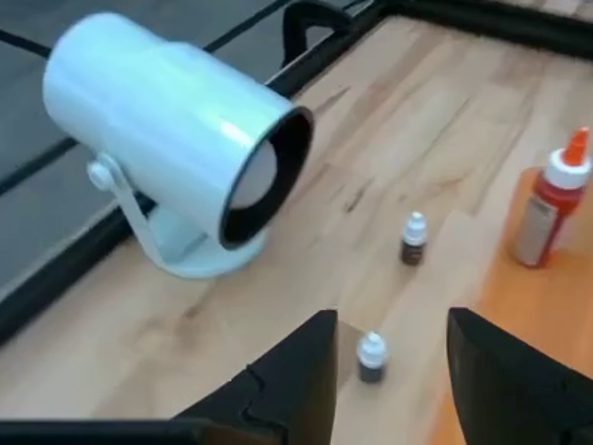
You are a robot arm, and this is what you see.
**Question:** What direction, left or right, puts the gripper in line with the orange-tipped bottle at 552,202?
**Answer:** right

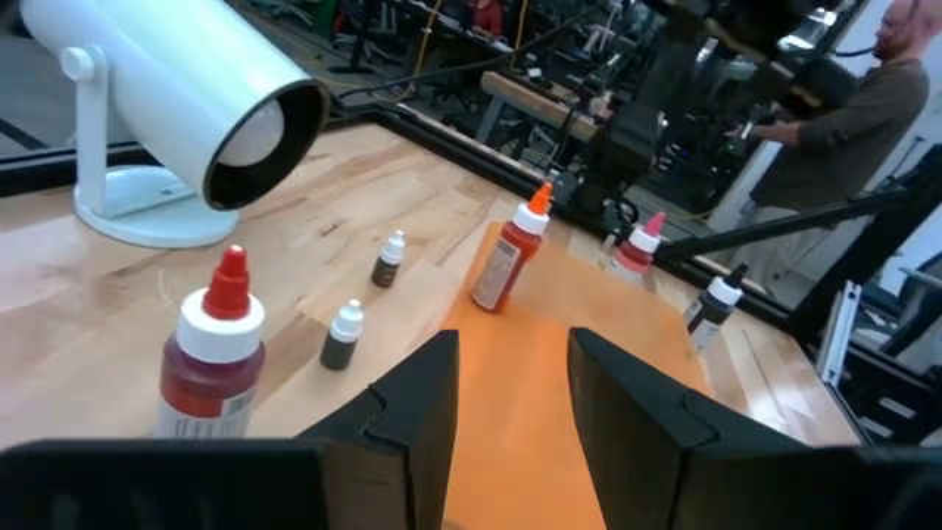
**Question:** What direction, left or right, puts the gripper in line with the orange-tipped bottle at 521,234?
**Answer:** right

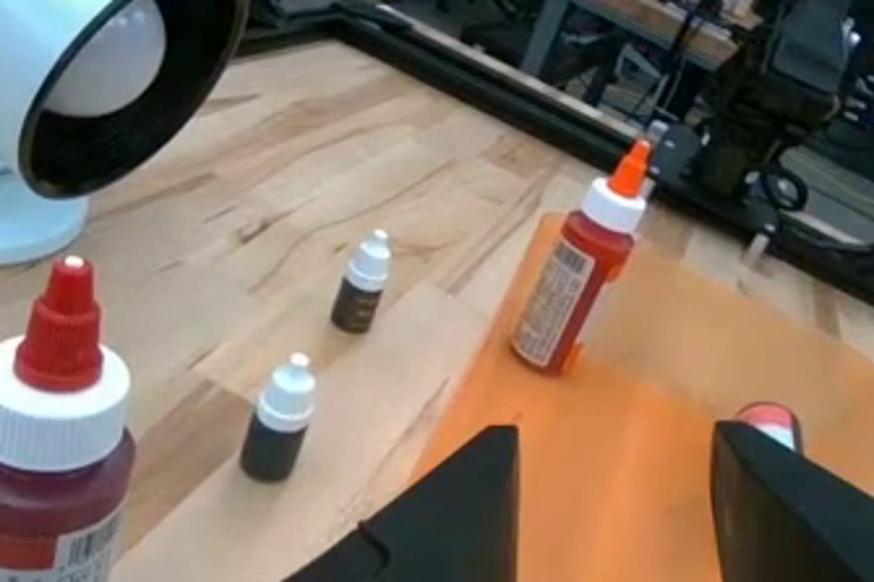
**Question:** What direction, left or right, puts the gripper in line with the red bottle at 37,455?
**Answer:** left

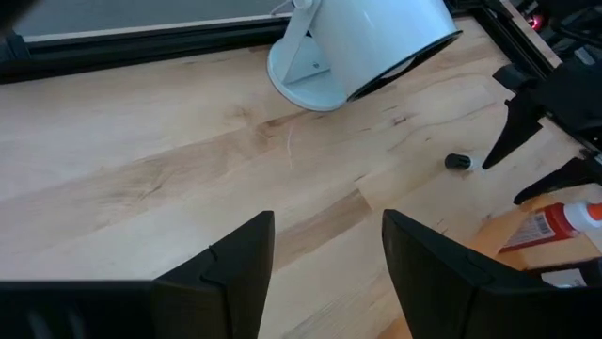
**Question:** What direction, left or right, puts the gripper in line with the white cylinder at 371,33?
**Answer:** right

